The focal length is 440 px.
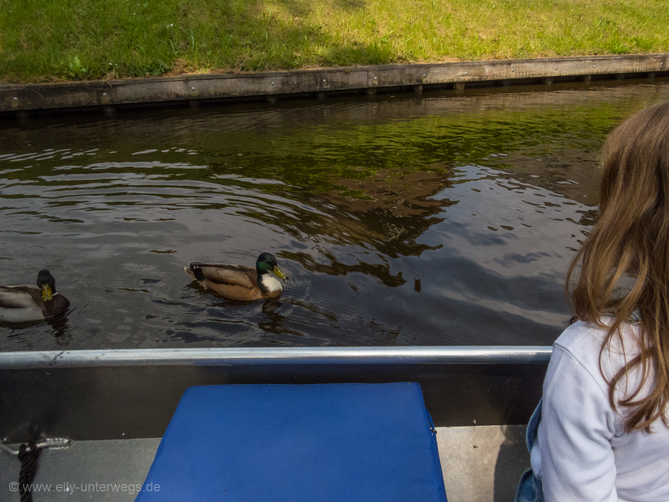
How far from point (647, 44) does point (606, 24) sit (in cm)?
202

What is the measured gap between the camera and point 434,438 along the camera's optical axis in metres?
1.87

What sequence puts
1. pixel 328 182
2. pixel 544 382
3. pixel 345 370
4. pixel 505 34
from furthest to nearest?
pixel 505 34 → pixel 328 182 → pixel 345 370 → pixel 544 382

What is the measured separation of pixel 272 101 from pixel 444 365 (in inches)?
492

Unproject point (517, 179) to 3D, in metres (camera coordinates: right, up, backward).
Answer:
(3.01, 1.18, -7.33)

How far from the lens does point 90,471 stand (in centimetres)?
223

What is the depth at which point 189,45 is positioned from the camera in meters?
13.7

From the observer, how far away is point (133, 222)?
19.3ft

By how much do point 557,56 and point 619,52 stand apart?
2855 mm

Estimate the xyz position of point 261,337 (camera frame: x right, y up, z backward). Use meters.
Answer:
(-0.66, -0.79, -4.06)

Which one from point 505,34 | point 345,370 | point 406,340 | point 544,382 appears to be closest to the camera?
point 544,382

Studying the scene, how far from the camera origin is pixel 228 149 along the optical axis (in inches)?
352

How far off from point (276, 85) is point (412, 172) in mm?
7073

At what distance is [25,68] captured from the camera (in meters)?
11.7

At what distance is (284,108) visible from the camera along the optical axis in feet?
41.9

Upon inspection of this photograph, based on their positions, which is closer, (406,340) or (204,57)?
(406,340)

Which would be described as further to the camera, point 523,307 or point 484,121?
point 484,121

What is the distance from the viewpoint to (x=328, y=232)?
5.61 m

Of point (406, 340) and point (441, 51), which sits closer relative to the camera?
point (406, 340)

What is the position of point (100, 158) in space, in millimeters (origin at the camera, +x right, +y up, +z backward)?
(-4461, 1766, -8461)

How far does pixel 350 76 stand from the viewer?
13.5 meters

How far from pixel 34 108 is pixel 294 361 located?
40.9 ft

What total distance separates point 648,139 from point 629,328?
51 centimetres
